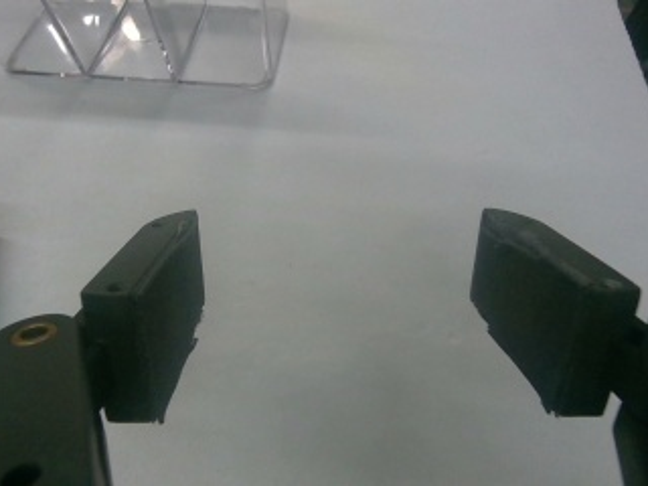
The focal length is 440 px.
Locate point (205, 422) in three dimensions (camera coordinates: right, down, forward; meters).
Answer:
(-0.034, 0.051, 0.124)

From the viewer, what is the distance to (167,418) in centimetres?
12.5

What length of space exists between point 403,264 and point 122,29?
180 mm

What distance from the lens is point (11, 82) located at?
0.193 meters

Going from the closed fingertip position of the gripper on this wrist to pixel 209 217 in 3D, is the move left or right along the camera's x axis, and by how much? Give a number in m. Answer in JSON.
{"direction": "left", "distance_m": 0.046}

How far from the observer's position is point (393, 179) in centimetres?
16.7

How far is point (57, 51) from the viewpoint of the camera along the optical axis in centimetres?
20.3

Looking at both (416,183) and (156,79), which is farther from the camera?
(156,79)

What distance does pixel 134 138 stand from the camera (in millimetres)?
176

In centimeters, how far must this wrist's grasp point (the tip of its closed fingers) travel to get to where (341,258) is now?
3.8

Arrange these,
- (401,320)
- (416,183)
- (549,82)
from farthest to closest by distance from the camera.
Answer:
(549,82) → (416,183) → (401,320)

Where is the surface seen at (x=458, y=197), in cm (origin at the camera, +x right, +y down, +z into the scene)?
(4.9, -1.7, 16.3)

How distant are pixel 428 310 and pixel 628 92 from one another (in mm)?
137

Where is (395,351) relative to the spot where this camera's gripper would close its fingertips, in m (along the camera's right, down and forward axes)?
(0.017, 0.027, 0.022)

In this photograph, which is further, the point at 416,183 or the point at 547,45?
the point at 547,45

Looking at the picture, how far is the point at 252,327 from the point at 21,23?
203mm

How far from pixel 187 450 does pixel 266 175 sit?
0.319ft

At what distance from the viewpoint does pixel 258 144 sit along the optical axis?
175mm

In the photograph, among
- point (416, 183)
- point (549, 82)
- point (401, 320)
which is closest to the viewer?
point (401, 320)

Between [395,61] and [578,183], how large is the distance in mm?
92

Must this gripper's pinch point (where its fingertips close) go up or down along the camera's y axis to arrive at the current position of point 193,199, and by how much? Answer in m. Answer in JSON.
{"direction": "up", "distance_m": 0.023}

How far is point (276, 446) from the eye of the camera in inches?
4.78

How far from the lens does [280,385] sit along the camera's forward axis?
130mm

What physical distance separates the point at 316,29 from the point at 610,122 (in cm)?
13.4

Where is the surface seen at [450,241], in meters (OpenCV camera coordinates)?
(0.044, 0.000, 0.154)

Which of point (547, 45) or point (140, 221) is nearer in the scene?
point (140, 221)

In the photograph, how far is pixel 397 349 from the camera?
0.135 metres
